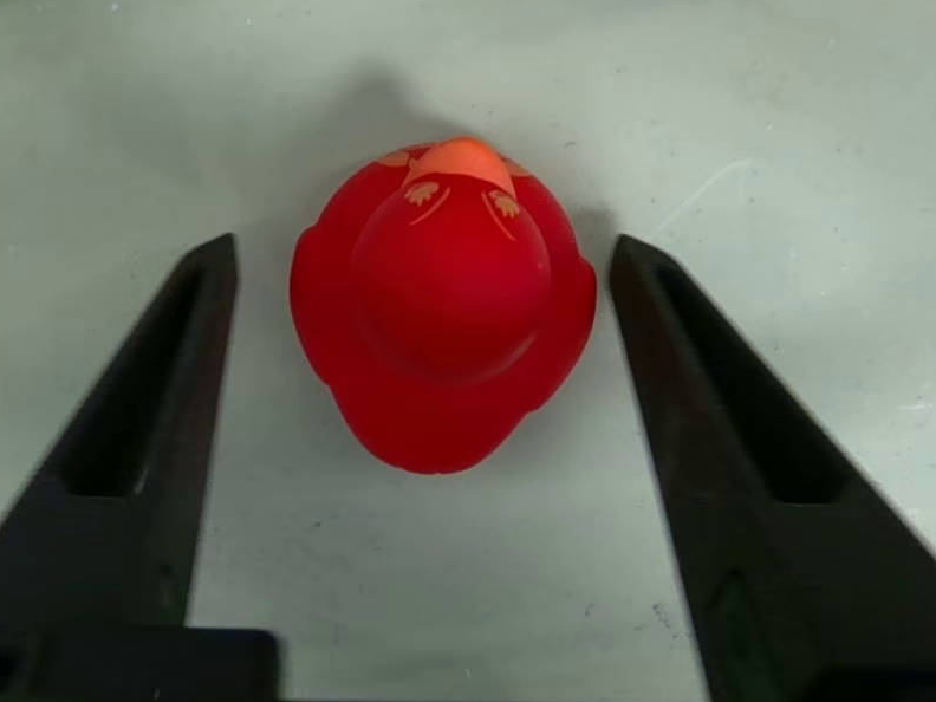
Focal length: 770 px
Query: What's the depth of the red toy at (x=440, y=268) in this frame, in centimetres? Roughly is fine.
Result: 9 cm
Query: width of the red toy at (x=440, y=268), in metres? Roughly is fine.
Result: 0.04 m
